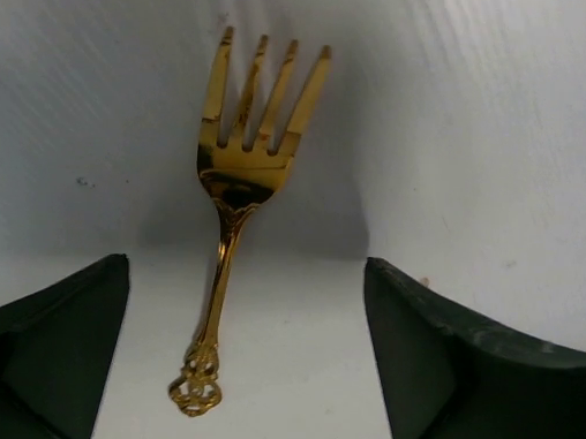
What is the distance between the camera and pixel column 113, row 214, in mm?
141
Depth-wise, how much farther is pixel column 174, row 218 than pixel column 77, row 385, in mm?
36
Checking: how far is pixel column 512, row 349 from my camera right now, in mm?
76
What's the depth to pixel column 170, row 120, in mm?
120
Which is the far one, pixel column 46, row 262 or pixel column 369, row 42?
pixel column 46, row 262
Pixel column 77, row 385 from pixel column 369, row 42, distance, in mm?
109
